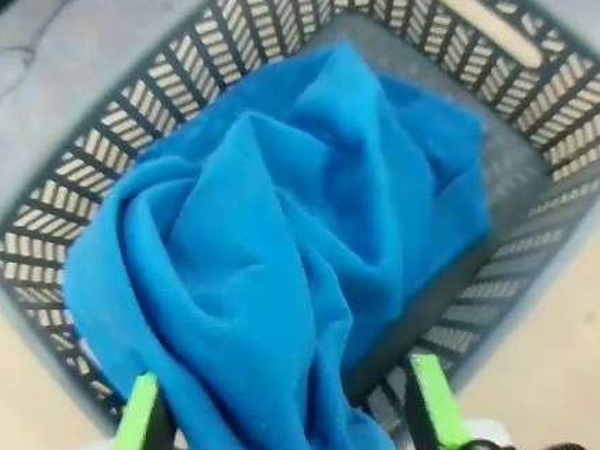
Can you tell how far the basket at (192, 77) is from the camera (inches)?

~11.2 in

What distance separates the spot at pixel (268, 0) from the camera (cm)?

~28.6 cm

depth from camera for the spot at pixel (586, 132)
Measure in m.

~0.269 m

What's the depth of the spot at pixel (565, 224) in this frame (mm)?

~222 mm

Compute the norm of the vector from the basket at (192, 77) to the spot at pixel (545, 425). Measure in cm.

~32.4 cm

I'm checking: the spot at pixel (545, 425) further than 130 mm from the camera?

yes

